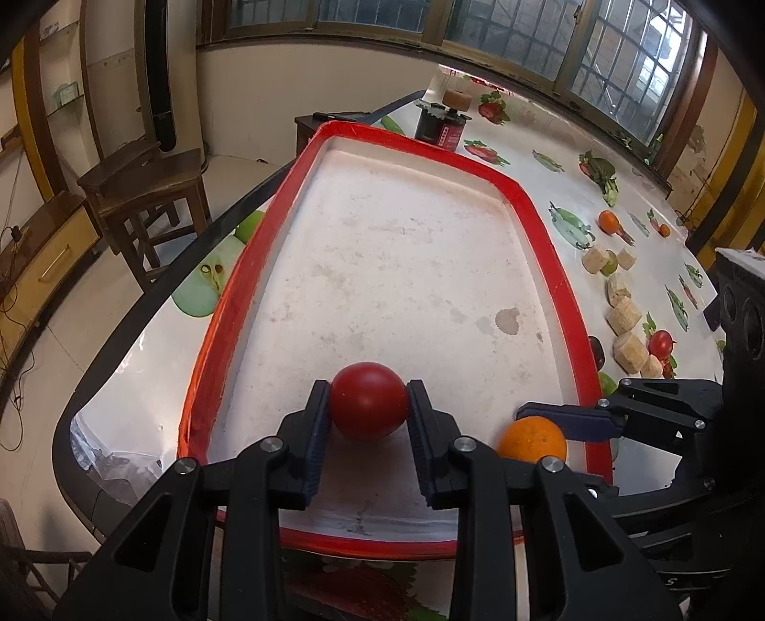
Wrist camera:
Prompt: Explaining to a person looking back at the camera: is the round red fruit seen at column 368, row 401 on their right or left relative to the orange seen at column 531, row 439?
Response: right

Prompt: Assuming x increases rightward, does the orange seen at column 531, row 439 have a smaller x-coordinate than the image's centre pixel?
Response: no

